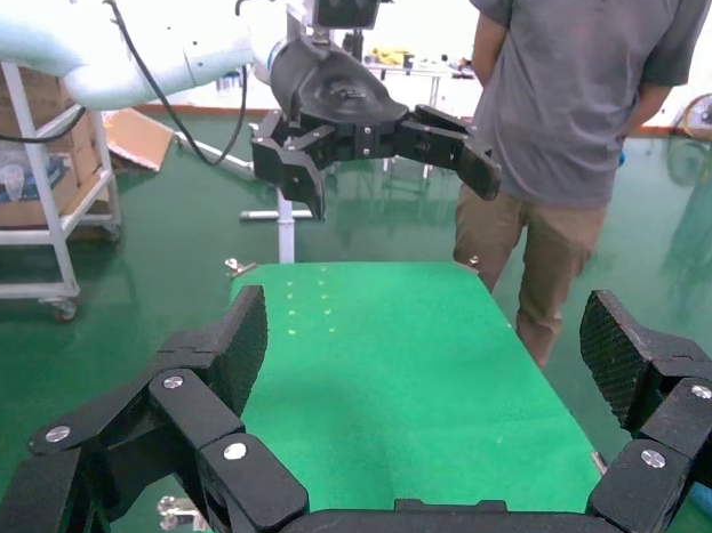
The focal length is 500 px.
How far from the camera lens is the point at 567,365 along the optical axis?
171.4 centimetres

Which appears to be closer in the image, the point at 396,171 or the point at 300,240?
the point at 300,240

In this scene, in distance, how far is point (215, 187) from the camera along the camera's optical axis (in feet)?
9.513

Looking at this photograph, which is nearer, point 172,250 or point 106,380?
point 106,380

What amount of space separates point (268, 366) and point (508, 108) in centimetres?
69.5

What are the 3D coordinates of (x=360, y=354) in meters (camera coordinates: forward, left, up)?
(0.902, -0.009, -0.159)

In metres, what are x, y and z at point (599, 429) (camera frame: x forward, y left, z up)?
(1.463, -0.748, -0.503)

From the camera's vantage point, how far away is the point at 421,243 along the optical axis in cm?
249.9

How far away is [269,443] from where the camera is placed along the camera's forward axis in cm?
73.3

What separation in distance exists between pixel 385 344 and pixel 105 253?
5.774 ft

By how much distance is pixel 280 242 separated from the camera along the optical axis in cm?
182.2

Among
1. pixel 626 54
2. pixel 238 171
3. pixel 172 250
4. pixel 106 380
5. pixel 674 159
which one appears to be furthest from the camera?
pixel 674 159

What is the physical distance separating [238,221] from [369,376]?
6.011 feet

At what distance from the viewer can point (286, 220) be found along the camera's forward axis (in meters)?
1.822

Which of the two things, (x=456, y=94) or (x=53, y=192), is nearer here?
(x=53, y=192)

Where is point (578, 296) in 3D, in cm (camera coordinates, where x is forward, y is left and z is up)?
(214.9, -99.5, -13.3)

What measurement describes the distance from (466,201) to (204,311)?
1.144 meters

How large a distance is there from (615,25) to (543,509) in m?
0.815

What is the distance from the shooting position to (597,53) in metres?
0.884

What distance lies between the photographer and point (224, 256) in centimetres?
223.6

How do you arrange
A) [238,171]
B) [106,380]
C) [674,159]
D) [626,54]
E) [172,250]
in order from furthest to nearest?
[674,159] → [238,171] → [172,250] → [106,380] → [626,54]

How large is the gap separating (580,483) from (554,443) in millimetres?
70

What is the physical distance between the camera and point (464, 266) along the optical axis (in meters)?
1.170
